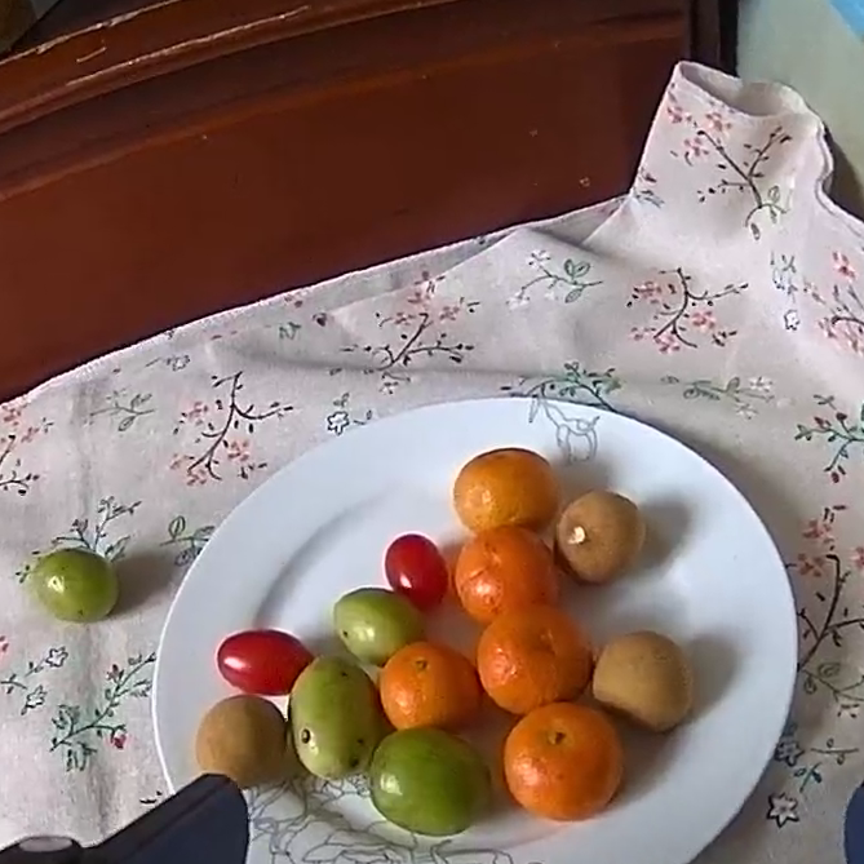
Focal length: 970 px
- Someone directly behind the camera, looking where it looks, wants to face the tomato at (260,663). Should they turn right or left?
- Left.
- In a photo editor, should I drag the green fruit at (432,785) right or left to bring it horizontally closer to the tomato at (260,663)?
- Left.
